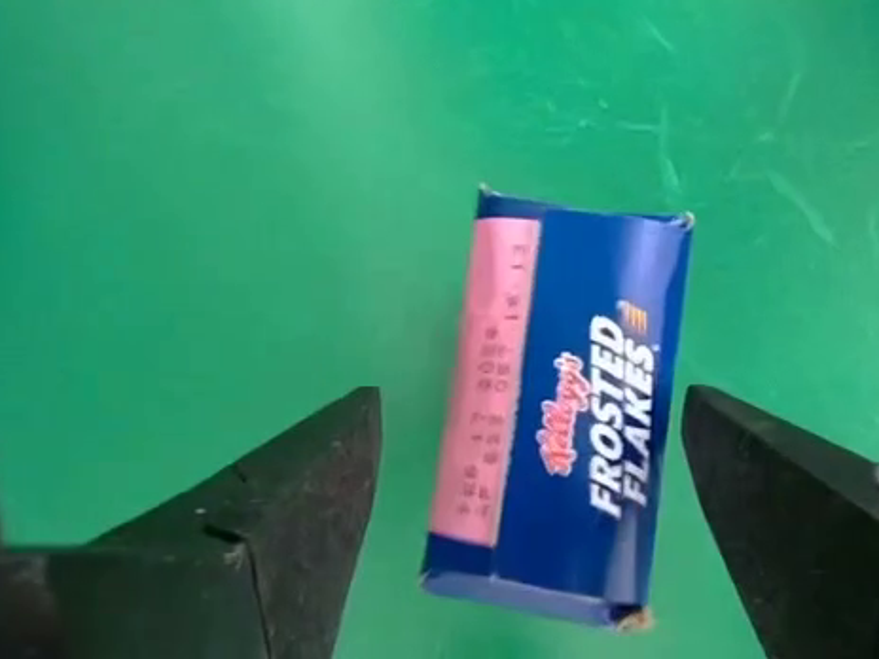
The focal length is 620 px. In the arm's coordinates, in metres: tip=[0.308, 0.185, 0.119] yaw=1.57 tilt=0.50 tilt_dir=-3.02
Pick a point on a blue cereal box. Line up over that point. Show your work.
Blue cereal box: at (554, 404)
Spot straight below the gripper: (548, 419)
Offset right in the image ≈ 0.001 m
Offset up in the image ≈ 0.002 m
Image right, in the arm's axes = (cos(yaw), sin(yaw)) = (cos(1.57), sin(1.57)) = (0.001, 1.000)
Image up, in the arm's axes = (-sin(yaw), cos(yaw)) = (-1.000, 0.001)
Move = offset right × image right + offset up × image up = 0.001 × (0.001, 1.000) + 0.002 × (-1.000, 0.001) = (-0.002, 0.001) m
Goal = tip + move = (0.308, 0.185) + (-0.002, 0.001) = (0.306, 0.186) m
Distance to move = √((-0.002)² + 0.001²) = 0.002 m
Lined up before the move (within 0.02 m)? 0.002 < 0.02, so yes
